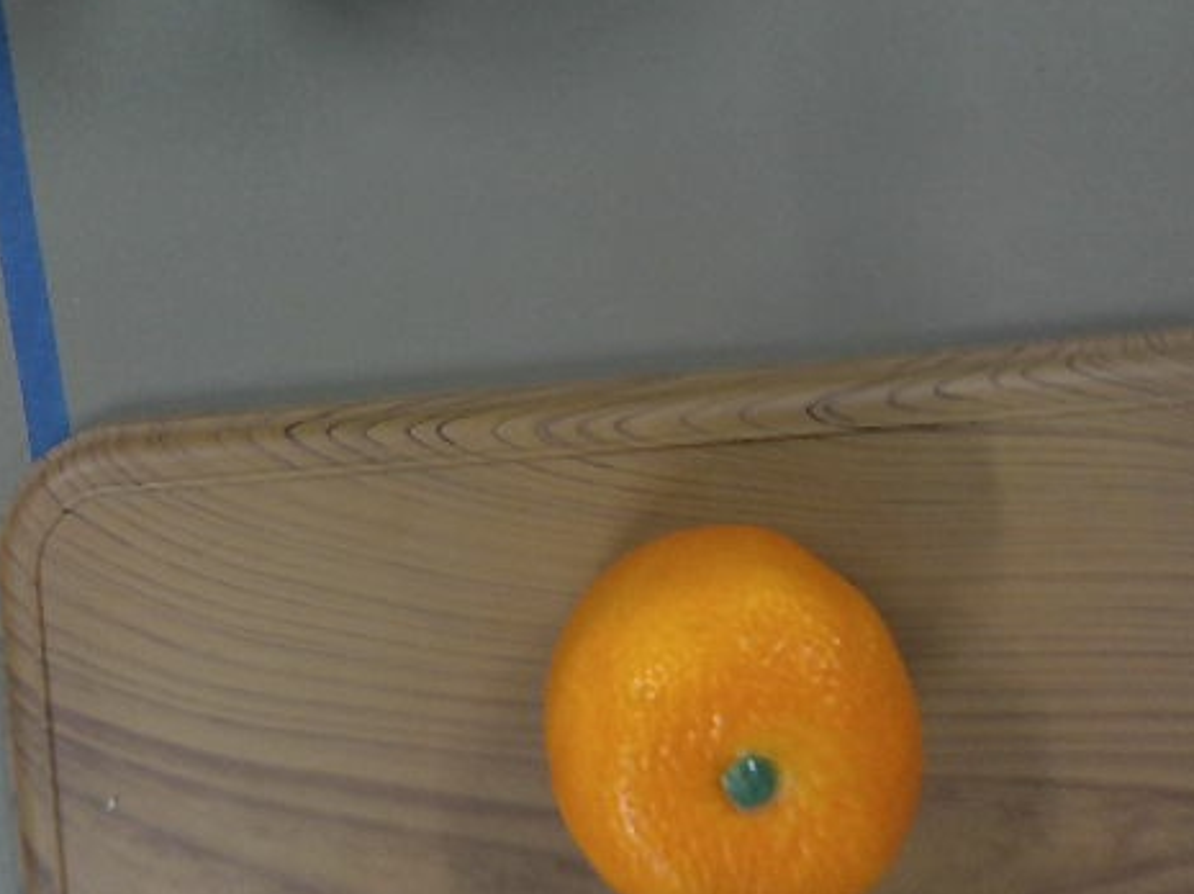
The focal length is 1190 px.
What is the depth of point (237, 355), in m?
0.278
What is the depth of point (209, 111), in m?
0.279
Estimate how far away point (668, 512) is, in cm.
26.0
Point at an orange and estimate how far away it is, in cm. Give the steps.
Location: (733, 702)
Endpoints: (545, 720), (917, 720)
Size in pixels = 917 - 545 = 372 px
Physical size ≈ 6.8 cm
Distance = focal length × physical size / size in pixels = 1190 × 6.8 / 372 = 21.8 cm
